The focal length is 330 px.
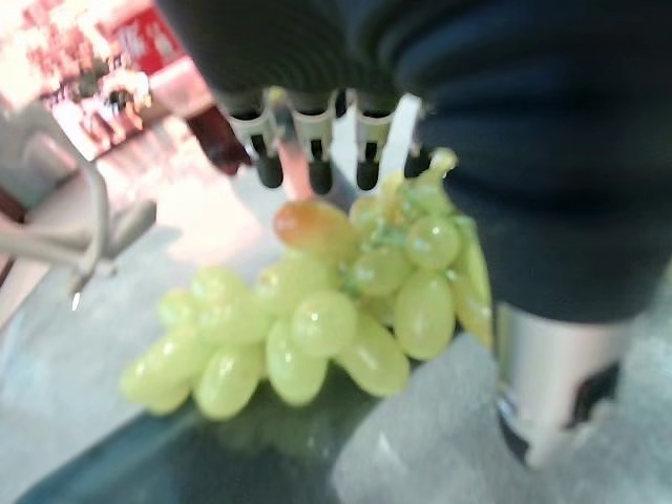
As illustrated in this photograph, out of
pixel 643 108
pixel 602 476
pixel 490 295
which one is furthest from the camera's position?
pixel 602 476

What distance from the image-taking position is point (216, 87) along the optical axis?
0.276ft

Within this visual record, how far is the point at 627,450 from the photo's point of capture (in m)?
0.087

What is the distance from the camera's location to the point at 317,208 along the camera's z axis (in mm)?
121

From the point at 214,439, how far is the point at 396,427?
0.255 feet

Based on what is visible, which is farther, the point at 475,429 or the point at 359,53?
the point at 475,429

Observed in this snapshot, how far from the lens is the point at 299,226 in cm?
11.7

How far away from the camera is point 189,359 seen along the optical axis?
0.131m

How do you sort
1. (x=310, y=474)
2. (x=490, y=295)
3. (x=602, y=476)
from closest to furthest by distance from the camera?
1. (x=490, y=295)
2. (x=602, y=476)
3. (x=310, y=474)

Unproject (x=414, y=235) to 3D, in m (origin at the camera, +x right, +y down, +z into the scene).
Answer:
(0.026, -0.013, 0.119)

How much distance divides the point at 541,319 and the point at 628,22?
0.043 m

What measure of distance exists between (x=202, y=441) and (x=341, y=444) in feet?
0.210

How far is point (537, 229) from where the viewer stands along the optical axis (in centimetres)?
5.2

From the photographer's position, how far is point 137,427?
0.155 m

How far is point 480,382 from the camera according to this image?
0.362ft

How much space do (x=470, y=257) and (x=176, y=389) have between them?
0.127 m

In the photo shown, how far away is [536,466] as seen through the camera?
0.086 meters

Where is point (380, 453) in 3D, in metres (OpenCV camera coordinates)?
(0.012, 0.061, 0.109)

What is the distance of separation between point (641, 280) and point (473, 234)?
2.73 inches

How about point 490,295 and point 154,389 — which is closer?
point 490,295

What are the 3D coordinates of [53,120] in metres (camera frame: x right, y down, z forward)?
(-0.239, -0.124, 0.268)

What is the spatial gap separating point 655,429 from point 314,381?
3.99 inches

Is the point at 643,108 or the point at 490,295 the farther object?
the point at 490,295
